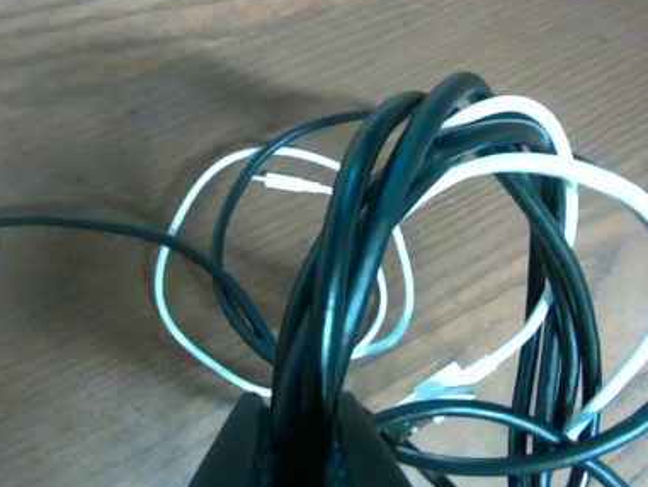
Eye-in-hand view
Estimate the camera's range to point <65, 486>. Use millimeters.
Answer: The depth is 200 millimeters.
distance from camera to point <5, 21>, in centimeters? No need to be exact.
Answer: Close to 24 centimeters.
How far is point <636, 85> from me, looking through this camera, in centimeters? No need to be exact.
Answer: It's about 33 centimeters away.
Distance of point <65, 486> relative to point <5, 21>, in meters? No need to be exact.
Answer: Roughly 0.20 meters.
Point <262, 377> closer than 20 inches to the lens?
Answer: yes
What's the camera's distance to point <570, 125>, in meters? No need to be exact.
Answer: It's roughly 0.31 meters from the lens.
